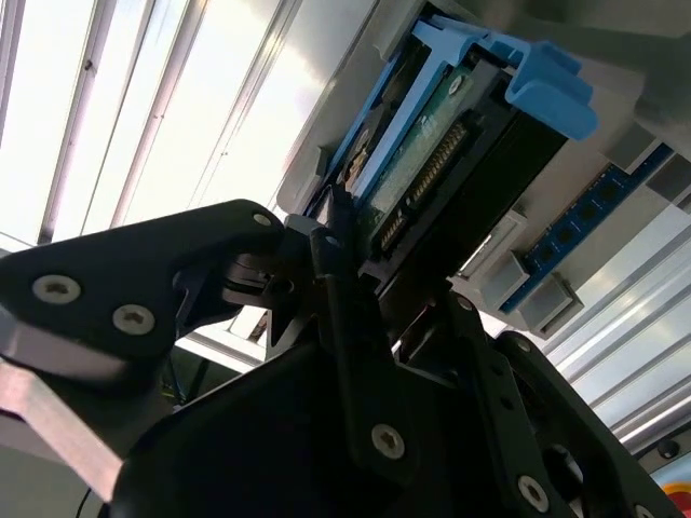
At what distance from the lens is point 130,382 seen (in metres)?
0.06

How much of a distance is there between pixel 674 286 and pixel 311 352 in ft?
1.05

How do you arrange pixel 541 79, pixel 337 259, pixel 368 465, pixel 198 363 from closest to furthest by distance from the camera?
pixel 368 465 → pixel 541 79 → pixel 337 259 → pixel 198 363

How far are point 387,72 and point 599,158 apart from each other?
0.441 ft

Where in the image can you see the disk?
(432, 151)

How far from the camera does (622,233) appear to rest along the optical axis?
269 mm

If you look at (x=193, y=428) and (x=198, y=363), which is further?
(x=198, y=363)

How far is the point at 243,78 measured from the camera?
0.761 ft

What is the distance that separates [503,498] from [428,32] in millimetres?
152

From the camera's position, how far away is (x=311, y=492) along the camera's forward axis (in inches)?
2.36

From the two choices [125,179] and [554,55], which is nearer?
[554,55]

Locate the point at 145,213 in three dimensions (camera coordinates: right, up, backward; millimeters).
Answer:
(-130, 29, -279)

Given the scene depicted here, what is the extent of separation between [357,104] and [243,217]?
0.491 ft

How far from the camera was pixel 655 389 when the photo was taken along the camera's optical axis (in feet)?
1.16

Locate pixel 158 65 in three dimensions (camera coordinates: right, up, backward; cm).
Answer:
(-10.0, 10.4, -23.0)

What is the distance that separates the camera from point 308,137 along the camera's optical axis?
0.805 ft

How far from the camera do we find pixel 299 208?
0.24 metres

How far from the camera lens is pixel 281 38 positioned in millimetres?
221
